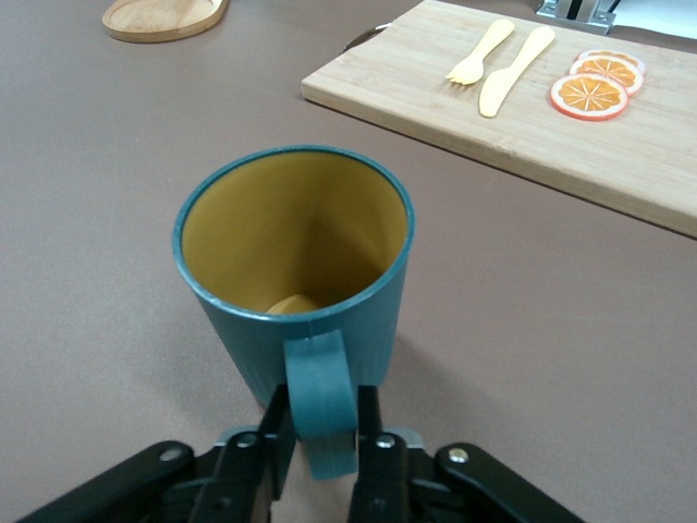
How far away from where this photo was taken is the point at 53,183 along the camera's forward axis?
1.028 feet

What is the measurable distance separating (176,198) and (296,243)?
0.465 feet

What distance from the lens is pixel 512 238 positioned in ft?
0.88

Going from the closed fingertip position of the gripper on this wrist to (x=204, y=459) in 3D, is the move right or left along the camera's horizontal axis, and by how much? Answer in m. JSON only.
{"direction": "left", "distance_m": 0.031}

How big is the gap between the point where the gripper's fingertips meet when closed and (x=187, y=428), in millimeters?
74

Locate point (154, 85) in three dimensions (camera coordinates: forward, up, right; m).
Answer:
(0.407, 0.176, -0.192)

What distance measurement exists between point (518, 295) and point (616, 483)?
0.10m

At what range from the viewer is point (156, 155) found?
13.15 inches

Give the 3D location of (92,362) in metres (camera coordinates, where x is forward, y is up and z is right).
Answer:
(0.218, -0.050, -0.135)

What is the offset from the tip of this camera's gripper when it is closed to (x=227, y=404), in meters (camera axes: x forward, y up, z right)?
(0.038, -0.004, -0.050)

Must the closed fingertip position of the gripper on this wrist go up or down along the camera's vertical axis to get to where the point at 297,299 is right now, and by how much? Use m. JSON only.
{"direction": "up", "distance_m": 0.045}

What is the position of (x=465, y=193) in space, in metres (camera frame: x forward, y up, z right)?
(0.296, 0.051, 0.080)

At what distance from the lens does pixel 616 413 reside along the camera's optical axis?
0.640 ft

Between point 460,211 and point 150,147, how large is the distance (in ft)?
0.82

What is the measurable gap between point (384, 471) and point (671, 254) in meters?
0.25

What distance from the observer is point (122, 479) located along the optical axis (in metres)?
0.10

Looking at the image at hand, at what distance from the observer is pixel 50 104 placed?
39.0 centimetres

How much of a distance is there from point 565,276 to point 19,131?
445mm

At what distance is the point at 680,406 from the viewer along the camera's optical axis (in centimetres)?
19.6

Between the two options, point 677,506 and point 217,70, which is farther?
point 217,70

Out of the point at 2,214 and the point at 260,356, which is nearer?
the point at 260,356

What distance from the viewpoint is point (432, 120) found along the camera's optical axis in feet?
1.08

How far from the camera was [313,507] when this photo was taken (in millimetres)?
173

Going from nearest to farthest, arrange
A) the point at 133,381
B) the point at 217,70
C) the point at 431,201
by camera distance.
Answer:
the point at 133,381
the point at 431,201
the point at 217,70

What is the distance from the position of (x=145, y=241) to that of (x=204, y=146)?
10.5cm

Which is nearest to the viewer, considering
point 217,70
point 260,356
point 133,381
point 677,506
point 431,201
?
point 260,356

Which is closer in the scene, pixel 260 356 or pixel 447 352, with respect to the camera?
pixel 260 356
